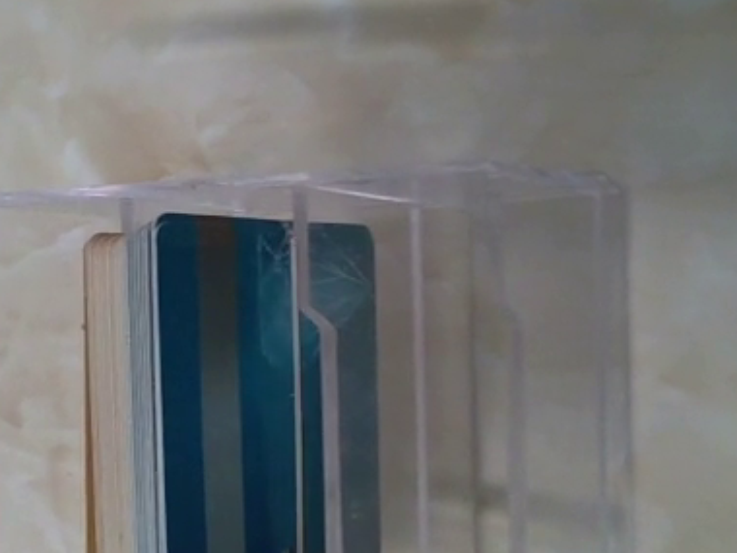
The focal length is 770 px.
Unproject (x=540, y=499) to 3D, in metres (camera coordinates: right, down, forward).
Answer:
(0.038, 0.049, 0.170)

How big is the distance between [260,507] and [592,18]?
0.12 meters

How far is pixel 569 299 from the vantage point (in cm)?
16.9

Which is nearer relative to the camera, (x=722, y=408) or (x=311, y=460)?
(x=311, y=460)

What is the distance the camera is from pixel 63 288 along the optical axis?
0.708 ft

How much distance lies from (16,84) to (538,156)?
154 mm

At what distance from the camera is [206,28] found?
200 millimetres

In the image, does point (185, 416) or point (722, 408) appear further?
point (722, 408)

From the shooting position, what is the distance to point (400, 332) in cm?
18.1

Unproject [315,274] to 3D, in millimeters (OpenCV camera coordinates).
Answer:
(-10, 0, 136)

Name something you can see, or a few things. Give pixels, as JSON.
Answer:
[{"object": "clear plastic stand", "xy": [530, 406]}]

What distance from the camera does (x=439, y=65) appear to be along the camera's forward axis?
179mm

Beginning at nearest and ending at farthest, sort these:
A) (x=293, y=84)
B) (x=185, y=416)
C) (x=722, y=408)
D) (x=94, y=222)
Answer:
(x=185, y=416) → (x=722, y=408) → (x=293, y=84) → (x=94, y=222)

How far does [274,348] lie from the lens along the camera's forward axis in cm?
12.4

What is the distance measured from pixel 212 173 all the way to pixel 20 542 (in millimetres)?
129

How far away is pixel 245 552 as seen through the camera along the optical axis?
11.6 centimetres

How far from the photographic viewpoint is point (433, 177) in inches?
7.05

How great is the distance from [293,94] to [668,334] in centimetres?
10.3
